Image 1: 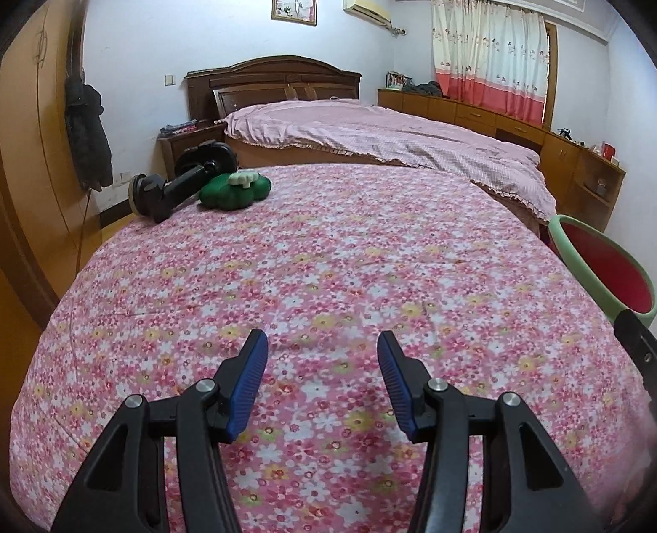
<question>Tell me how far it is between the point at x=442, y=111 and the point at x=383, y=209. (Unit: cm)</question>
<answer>323.4 centimetres</answer>
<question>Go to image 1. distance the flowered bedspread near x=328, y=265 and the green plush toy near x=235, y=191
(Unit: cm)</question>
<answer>16.3 centimetres</answer>
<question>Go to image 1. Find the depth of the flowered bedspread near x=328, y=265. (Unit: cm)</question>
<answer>20.8 centimetres</answer>
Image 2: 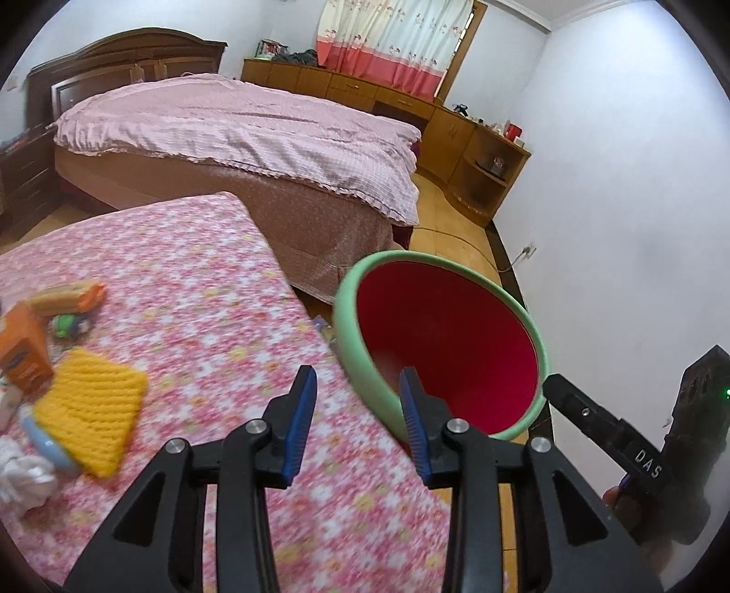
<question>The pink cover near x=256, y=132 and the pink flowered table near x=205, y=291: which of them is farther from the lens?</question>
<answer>The pink cover</answer>
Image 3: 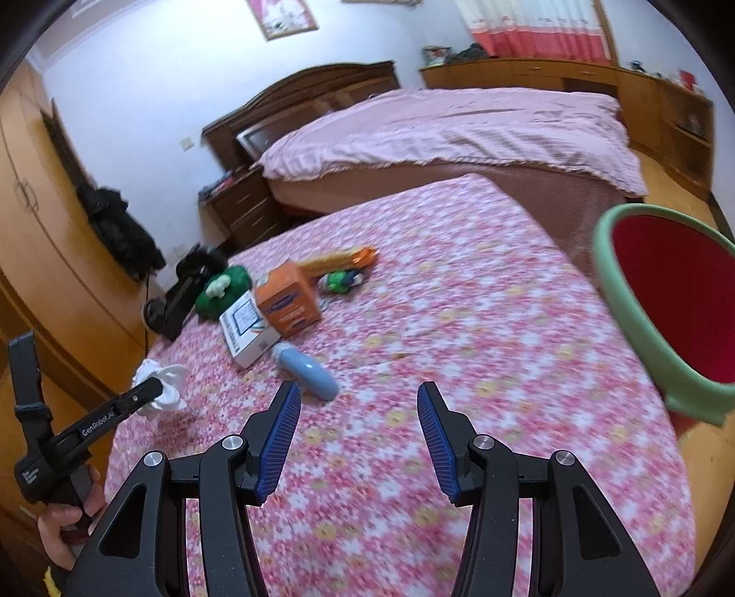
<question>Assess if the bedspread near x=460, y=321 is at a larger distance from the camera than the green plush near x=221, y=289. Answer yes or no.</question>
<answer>No</answer>
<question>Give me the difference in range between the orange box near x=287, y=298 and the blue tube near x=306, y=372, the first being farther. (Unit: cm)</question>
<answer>4.2 centimetres</answer>
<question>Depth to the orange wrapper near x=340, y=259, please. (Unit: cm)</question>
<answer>27.6 centimetres</answer>
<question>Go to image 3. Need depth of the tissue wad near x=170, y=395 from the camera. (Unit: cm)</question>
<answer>20.8 centimetres</answer>
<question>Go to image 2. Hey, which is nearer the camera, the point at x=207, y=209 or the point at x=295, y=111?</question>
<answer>The point at x=207, y=209</answer>
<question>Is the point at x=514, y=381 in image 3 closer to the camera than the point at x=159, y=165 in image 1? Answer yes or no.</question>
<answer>Yes</answer>
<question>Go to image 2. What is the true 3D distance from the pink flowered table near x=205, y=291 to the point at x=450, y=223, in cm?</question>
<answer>210.1 centimetres</answer>
